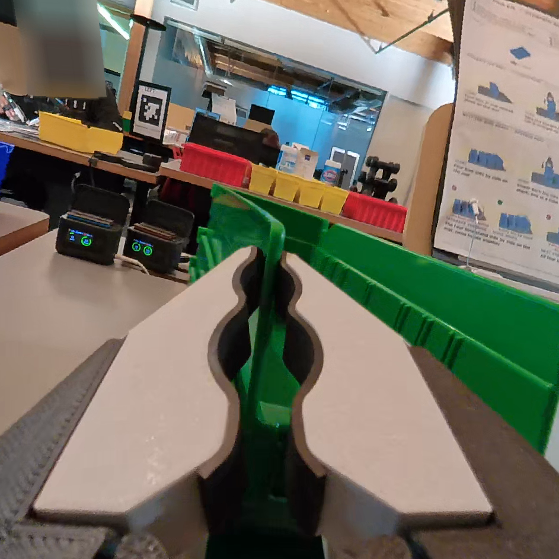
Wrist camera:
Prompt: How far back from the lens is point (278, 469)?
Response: It's roughly 0.142 meters from the lens.

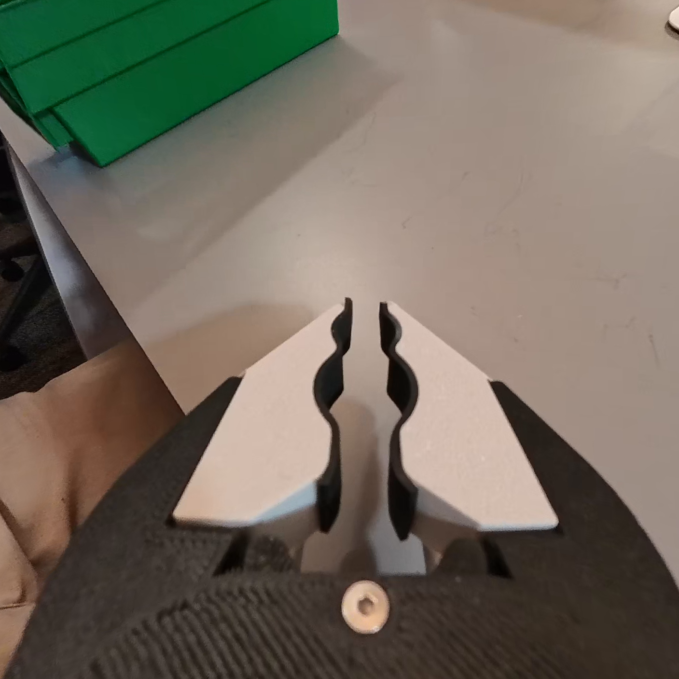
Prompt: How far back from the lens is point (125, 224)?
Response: It's roughly 0.280 meters from the lens.

